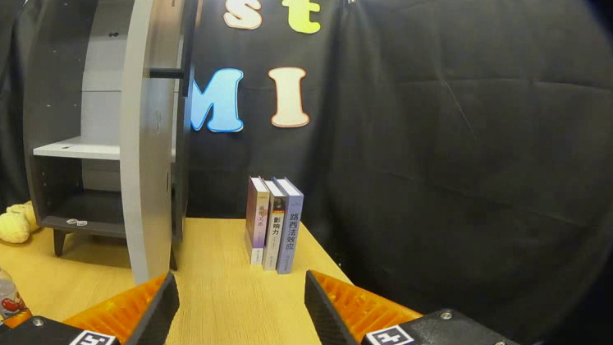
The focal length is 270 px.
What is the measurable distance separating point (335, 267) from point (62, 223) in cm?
73.5

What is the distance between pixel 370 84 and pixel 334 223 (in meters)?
0.656

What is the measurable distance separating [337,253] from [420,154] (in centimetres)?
55.8

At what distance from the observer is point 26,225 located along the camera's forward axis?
0.415 m

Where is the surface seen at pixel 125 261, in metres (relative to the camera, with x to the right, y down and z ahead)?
(-0.465, 0.289, 0.541)

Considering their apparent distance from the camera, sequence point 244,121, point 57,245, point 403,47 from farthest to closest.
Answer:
point 244,121, point 403,47, point 57,245

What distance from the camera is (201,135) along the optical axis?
946 mm

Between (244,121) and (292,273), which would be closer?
(292,273)

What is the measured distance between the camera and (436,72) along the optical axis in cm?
72.4

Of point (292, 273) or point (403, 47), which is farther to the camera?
point (403, 47)

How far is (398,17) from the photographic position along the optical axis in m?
0.825

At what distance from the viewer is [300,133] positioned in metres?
1.079

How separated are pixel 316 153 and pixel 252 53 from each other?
0.554 meters

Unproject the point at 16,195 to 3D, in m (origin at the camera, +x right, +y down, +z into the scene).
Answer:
(-1.284, 0.161, 0.613)

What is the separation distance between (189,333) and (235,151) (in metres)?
0.779

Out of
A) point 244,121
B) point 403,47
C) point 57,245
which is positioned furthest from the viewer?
point 244,121

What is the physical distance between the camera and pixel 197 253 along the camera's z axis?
0.649 metres

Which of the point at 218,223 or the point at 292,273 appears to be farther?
the point at 218,223

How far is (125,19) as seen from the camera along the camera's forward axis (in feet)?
1.598

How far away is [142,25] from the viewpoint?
0.122 m

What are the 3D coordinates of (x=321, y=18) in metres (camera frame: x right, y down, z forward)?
(0.124, -0.832, 1.067)

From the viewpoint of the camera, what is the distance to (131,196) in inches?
6.13

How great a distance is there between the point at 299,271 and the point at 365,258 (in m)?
0.368
